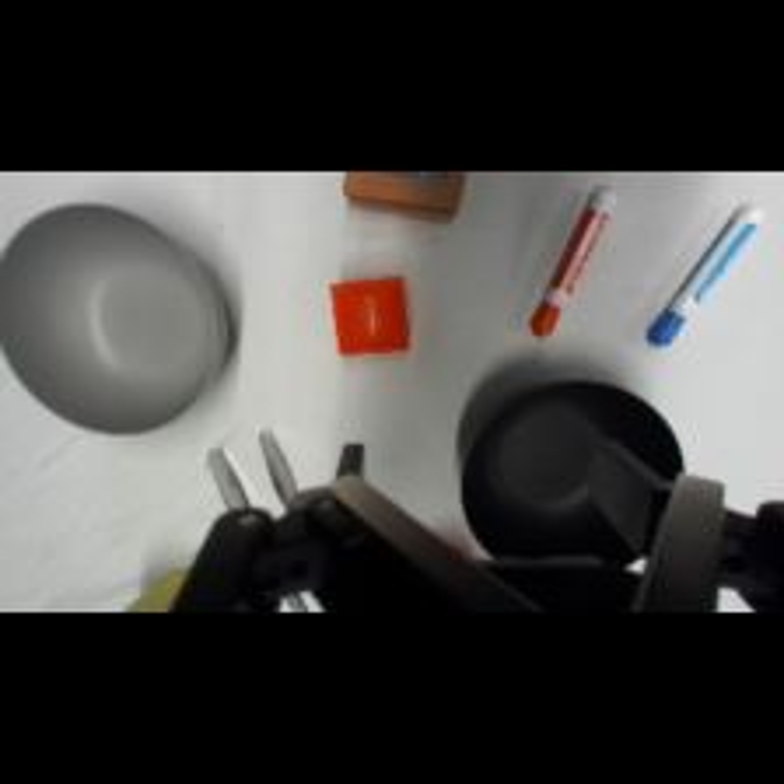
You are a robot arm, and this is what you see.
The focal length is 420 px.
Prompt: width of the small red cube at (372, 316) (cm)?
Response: About 5.9 cm.

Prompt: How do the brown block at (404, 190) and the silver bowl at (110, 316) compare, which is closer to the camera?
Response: The brown block.

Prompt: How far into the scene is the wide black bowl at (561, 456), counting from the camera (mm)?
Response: About 394 mm.

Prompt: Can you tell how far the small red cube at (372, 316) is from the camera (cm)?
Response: About 32.5 cm.

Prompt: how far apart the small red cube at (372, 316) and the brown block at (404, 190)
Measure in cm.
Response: About 9.6 cm.

